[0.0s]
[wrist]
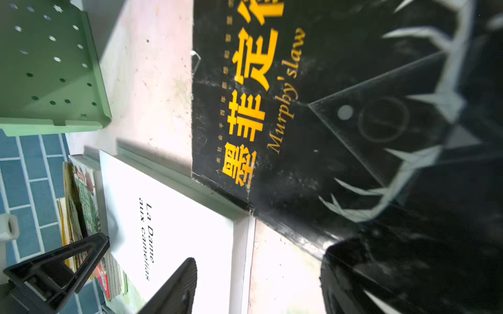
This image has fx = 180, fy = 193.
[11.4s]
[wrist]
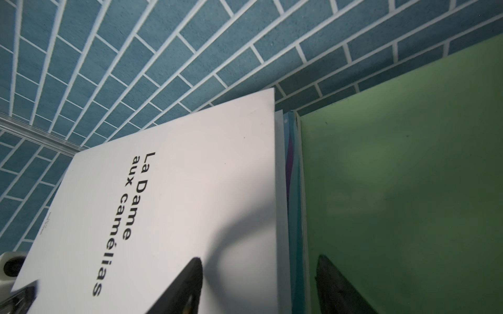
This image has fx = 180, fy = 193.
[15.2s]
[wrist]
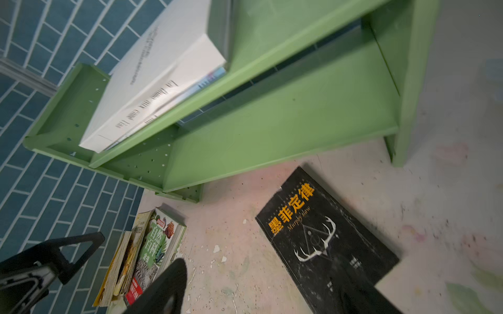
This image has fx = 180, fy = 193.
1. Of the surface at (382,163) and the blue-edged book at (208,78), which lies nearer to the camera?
Out of the surface at (382,163) and the blue-edged book at (208,78), closest to the camera is the blue-edged book at (208,78).
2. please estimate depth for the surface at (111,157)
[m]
The distance between the lens and the surface at (111,157) is 0.300m.
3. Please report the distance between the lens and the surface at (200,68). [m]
The camera sees the surface at (200,68) at a depth of 0.169m.
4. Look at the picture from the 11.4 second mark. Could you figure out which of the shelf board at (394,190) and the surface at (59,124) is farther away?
As for the shelf board at (394,190) and the surface at (59,124), the farther away is the surface at (59,124).
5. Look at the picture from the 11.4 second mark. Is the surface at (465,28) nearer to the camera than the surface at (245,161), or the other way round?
Of the surface at (245,161) and the surface at (465,28), the one in front from the camera's view is the surface at (245,161).
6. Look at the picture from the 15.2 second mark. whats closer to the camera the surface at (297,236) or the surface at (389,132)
Measured from the camera, the closer of the surface at (297,236) and the surface at (389,132) is the surface at (389,132).
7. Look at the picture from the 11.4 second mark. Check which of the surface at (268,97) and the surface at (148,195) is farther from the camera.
Of the surface at (268,97) and the surface at (148,195), the one farther from the camera is the surface at (148,195).
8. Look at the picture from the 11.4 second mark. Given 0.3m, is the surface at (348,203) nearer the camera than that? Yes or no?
Yes
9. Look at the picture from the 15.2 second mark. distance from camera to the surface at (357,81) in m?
The distance between the camera and the surface at (357,81) comes out to 0.259m.
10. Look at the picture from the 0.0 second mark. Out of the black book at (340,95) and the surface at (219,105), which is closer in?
Of the black book at (340,95) and the surface at (219,105), nearest the camera position is the black book at (340,95).
